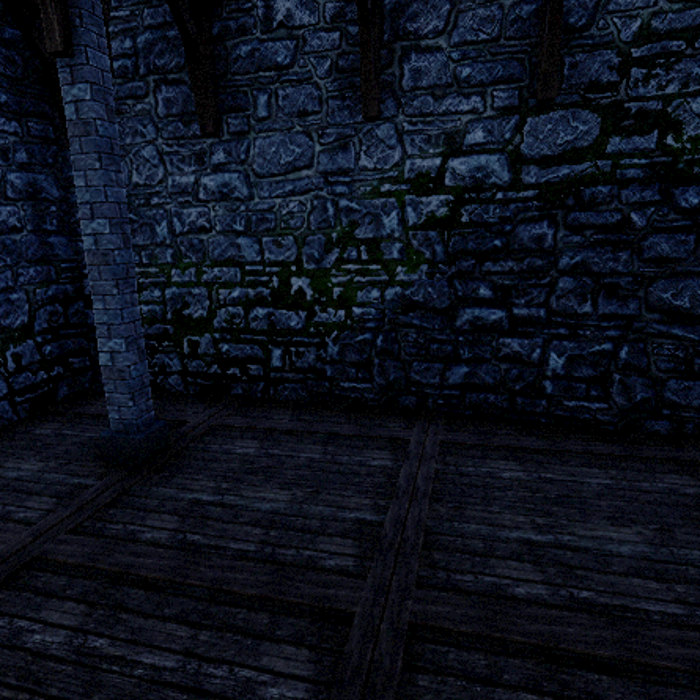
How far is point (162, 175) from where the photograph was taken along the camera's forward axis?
7487 millimetres

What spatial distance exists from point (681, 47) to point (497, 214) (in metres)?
2.45

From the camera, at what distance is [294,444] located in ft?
19.9

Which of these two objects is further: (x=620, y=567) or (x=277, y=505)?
(x=277, y=505)

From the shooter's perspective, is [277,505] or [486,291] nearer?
[277,505]

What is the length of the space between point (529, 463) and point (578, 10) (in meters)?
5.07

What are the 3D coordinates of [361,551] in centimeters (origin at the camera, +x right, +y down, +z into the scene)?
(8, 161, 395)

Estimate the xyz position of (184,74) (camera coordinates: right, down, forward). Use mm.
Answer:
(-2322, -3821, 7093)

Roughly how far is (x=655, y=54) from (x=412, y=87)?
2642 mm

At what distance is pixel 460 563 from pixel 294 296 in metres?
4.65

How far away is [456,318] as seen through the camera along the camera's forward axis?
682cm

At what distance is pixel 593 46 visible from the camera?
597 centimetres

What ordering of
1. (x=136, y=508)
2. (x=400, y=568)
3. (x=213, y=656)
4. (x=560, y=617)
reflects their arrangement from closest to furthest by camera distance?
(x=213, y=656), (x=560, y=617), (x=400, y=568), (x=136, y=508)

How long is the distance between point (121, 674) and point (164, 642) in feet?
0.94

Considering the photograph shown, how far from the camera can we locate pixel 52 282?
7.67 meters

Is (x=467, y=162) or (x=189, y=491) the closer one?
(x=189, y=491)

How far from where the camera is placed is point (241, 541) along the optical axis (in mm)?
4086

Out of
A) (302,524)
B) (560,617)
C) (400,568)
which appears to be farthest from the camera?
(302,524)

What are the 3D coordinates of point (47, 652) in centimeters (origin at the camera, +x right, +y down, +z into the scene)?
(-188, 188, 295)

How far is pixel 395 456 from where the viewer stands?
18.6 feet

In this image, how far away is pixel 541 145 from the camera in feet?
20.7

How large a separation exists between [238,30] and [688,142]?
5673mm

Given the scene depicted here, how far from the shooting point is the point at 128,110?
739cm
